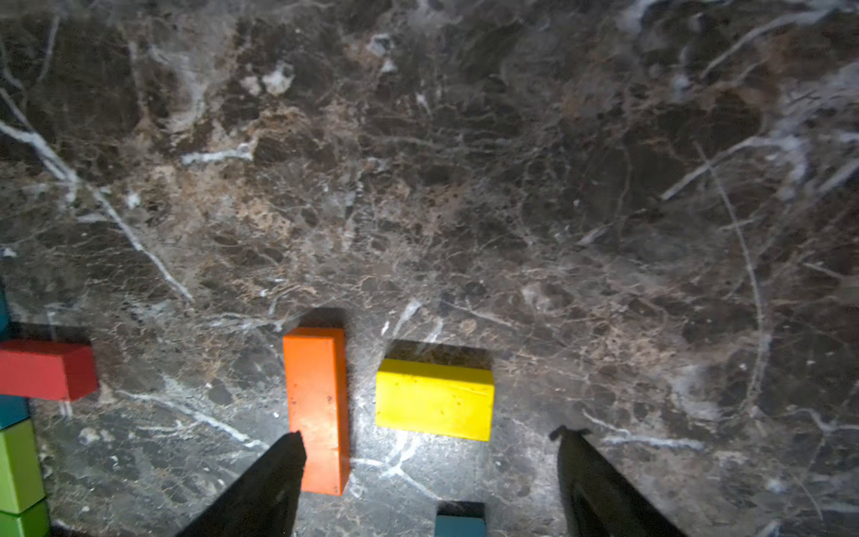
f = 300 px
Any idea how wide the orange bar is?
=> Approximately 32 mm
What is the longest dimension of the orange bar?
=> Approximately 91 mm
